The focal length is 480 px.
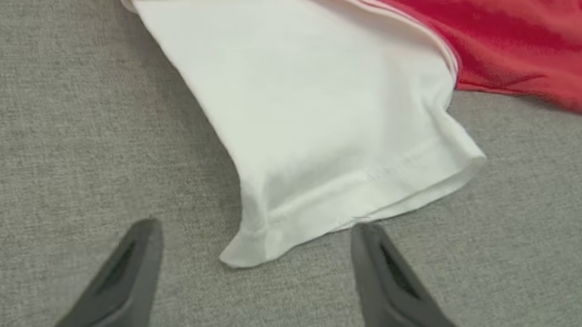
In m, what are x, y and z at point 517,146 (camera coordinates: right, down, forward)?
(0.116, -0.008, 0.255)

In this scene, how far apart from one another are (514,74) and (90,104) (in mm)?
216

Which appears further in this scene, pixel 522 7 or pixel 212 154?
pixel 522 7

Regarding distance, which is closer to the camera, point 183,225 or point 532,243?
point 183,225

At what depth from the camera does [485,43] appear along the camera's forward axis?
0.265m

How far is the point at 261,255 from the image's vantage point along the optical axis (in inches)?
6.46

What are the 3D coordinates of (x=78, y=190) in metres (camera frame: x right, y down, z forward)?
(-0.073, 0.009, 0.155)

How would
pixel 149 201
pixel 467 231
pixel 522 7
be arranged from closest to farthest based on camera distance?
pixel 149 201 → pixel 467 231 → pixel 522 7

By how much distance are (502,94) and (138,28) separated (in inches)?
7.64

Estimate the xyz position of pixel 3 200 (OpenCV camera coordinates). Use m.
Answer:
(-0.094, 0.012, 0.144)

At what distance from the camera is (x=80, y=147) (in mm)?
164

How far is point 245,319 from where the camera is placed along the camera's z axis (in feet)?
0.514

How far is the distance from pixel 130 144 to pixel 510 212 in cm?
17.4

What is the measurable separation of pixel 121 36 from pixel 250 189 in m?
0.096

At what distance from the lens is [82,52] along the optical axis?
185 millimetres

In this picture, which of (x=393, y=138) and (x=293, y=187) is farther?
(x=393, y=138)

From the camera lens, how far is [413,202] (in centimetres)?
20.3

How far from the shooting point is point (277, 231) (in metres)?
0.166

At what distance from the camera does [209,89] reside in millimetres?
165

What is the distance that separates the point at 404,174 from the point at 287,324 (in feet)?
0.263

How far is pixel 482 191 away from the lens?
22.9 centimetres

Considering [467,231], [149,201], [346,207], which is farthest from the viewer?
[467,231]

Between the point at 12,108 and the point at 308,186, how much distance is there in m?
0.111
